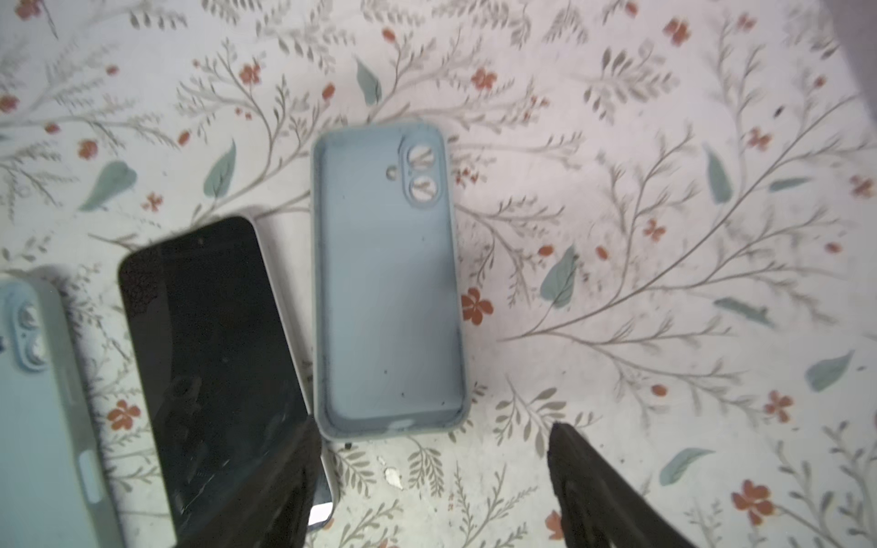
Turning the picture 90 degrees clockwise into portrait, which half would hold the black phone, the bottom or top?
top
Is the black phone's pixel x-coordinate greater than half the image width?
no
